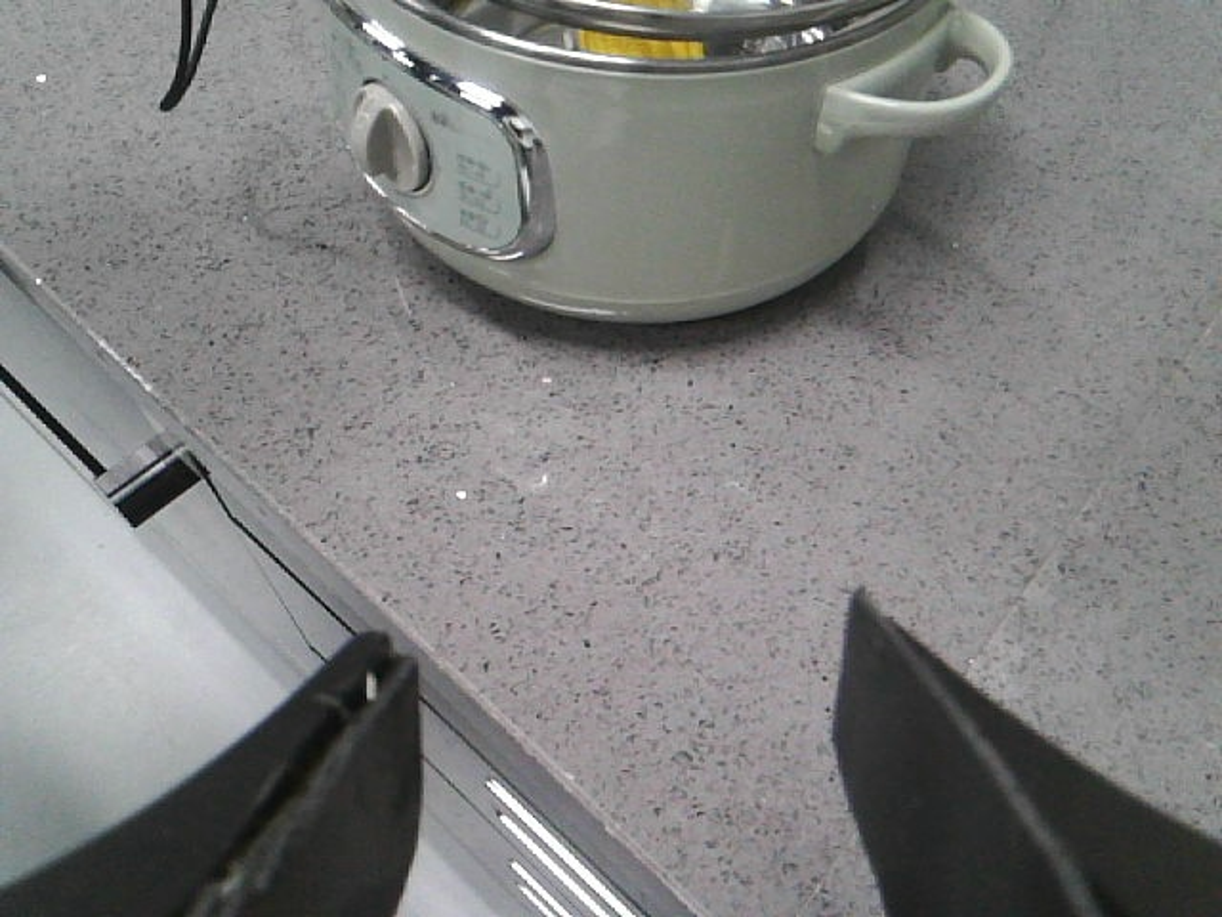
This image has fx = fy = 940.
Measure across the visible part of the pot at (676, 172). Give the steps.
Real size ≈ 20.8 cm
Edges: (358, 161), (904, 161)
Size in the image = 904 - 358 = 546 px
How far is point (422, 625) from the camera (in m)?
0.325
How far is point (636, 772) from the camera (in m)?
0.299
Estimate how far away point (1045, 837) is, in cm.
6.8
